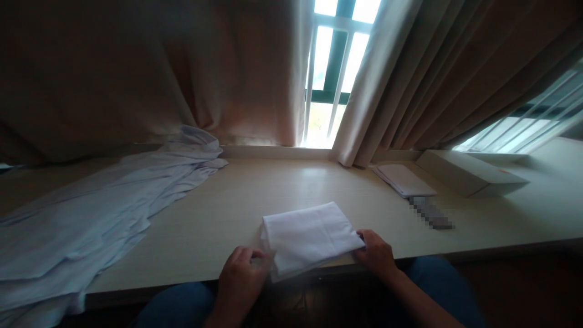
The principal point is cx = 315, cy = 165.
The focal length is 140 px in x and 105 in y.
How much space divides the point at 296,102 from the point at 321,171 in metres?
0.45

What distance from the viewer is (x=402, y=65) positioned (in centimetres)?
45.7

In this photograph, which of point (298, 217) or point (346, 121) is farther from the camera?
point (346, 121)

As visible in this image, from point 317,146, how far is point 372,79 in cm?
45.9

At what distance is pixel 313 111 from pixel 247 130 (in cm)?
41.1

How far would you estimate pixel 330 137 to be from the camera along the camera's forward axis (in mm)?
824

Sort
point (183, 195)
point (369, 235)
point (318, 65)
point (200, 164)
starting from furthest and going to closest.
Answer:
1. point (318, 65)
2. point (200, 164)
3. point (183, 195)
4. point (369, 235)

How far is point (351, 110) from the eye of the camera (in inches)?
24.12

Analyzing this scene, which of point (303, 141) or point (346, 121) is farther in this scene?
point (303, 141)

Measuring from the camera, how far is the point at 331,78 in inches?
25.27

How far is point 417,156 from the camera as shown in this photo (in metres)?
0.90

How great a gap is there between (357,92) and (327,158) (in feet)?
1.36

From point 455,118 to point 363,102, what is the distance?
20.19 inches

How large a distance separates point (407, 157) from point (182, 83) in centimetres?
114.9

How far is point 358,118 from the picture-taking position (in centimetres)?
60.0

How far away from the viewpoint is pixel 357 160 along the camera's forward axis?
2.397 feet

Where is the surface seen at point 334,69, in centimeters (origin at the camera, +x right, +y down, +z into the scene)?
(8.1, -53.8, 60.9)

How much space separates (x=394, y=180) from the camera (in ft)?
2.19

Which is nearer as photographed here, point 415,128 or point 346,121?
point 346,121

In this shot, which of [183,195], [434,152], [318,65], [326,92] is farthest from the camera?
[318,65]

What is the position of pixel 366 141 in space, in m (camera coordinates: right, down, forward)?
(0.229, -0.141, 0.652)

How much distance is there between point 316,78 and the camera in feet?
4.04

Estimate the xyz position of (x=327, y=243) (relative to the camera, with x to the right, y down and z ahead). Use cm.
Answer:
(3.0, 26.2, 36.4)
